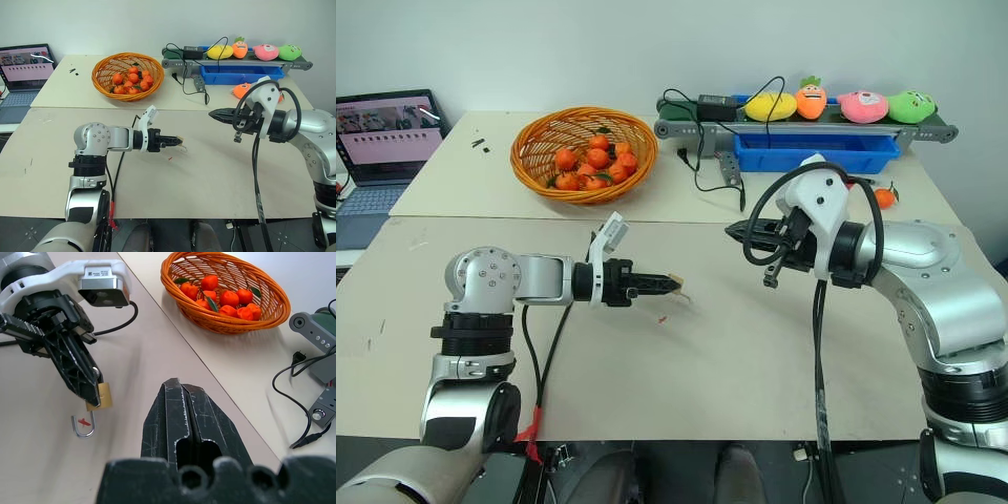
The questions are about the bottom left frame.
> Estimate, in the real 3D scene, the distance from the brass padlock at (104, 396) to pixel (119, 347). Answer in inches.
6.7 in
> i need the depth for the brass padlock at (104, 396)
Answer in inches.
7.4 in
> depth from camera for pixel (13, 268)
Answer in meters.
0.173 m
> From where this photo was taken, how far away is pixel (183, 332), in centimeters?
40.3 cm
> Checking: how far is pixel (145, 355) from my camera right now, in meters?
0.346 m
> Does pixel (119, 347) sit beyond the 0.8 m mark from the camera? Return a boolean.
False
